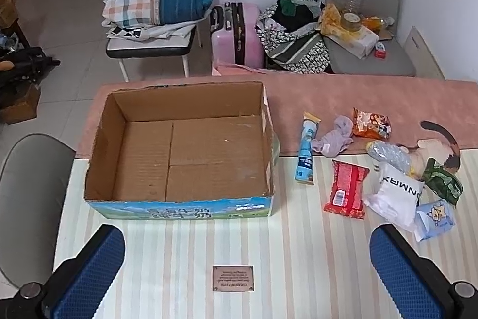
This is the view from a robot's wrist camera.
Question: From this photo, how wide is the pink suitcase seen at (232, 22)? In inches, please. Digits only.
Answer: 8.0

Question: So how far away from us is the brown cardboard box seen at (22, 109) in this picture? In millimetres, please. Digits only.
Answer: 1601

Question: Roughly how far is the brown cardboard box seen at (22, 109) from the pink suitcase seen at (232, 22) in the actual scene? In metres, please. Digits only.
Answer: 1.528

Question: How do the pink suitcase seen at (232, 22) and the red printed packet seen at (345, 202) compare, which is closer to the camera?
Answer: red printed packet

